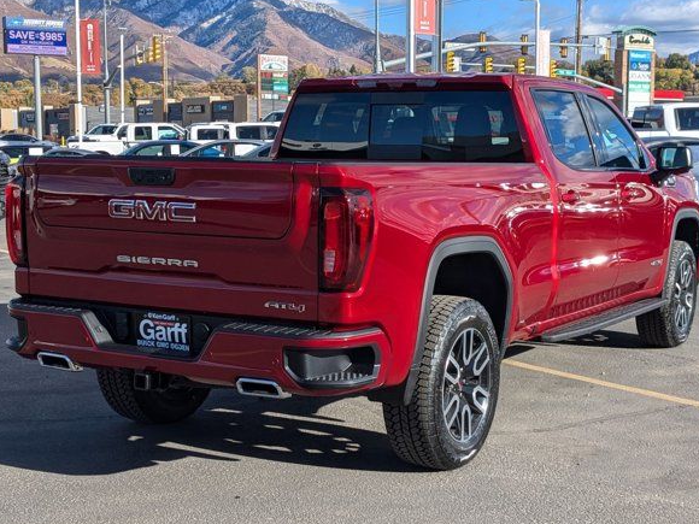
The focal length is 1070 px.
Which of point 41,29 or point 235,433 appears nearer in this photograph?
point 235,433

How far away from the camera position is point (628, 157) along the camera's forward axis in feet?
24.2

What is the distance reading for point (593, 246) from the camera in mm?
6532

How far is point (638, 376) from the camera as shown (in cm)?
734

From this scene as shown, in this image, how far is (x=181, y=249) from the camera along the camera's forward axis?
4799 mm

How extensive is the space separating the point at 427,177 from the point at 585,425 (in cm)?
199

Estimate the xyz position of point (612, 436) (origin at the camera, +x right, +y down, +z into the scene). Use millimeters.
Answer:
(1451, 963, 5880)

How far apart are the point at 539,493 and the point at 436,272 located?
3.73 ft

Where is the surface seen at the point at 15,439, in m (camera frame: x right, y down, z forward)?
(-1.83, 0.97, 5.88)

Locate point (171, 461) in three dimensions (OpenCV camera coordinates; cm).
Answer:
(-91, 103, 550)

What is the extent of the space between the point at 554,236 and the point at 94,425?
285 cm

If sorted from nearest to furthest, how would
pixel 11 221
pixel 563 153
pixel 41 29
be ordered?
pixel 11 221
pixel 563 153
pixel 41 29

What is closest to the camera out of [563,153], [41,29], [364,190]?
[364,190]

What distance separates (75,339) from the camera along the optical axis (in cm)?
506

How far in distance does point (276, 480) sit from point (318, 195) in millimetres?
1514

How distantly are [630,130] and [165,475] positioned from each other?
420 centimetres

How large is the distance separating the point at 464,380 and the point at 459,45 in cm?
3676

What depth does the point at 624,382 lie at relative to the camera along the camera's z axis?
7166 millimetres

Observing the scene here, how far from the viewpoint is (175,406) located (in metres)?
6.20

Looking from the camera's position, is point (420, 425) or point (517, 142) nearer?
point (420, 425)

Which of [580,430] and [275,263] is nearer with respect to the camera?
[275,263]

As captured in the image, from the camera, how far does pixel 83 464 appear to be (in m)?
5.42

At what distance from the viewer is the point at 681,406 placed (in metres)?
6.55
